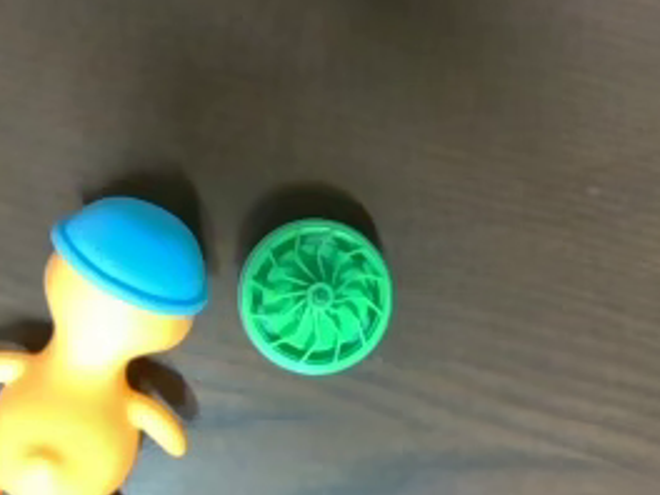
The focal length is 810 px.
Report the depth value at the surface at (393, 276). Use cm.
30.1
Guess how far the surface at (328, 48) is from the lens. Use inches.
11.9
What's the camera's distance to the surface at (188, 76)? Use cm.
29.5
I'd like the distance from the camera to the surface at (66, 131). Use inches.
11.3
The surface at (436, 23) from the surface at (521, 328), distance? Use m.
0.116
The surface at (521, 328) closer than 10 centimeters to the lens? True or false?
false
